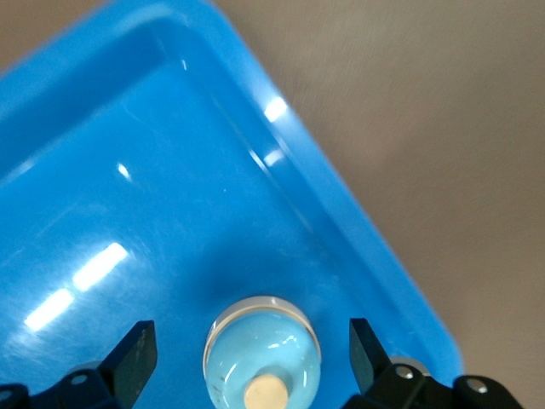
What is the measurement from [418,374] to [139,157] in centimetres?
15.9

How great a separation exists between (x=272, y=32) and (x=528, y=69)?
154 millimetres

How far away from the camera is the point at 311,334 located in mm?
174

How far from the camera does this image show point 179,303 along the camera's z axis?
18.0 centimetres

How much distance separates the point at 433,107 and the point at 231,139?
120mm

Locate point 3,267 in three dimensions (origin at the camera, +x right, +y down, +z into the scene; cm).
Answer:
(-14.2, 3.3, 17.1)

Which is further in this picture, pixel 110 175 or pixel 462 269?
pixel 462 269

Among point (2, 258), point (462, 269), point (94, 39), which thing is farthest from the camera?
point (462, 269)

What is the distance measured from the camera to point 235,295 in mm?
183

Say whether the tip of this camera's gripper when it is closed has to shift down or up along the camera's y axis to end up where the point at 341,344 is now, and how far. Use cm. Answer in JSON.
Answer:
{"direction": "down", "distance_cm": 2.0}

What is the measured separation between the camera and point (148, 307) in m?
0.179

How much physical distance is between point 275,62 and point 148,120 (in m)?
0.076

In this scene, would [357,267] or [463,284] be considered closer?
[357,267]

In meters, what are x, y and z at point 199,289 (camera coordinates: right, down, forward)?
(-0.041, 0.046, 0.181)

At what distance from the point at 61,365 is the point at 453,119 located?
0.260m

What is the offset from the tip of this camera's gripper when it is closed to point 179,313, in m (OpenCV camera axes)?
(-0.041, 0.000, 0.017)

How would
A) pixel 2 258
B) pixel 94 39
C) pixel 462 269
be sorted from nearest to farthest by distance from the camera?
pixel 94 39, pixel 2 258, pixel 462 269

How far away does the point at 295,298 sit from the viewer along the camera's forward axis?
0.186 m

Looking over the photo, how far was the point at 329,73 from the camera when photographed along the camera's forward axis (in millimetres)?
186

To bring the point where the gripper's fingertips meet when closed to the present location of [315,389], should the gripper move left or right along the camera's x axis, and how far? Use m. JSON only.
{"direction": "right", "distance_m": 0.031}

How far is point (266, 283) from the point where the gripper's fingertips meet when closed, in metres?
0.027

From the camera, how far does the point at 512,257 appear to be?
0.201 metres

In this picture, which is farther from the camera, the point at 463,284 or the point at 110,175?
the point at 463,284

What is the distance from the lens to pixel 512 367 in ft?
0.673

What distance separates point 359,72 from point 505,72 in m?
0.089

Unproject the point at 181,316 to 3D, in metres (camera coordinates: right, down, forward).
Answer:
(-0.051, 0.061, 0.181)

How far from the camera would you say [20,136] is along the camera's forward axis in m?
0.158
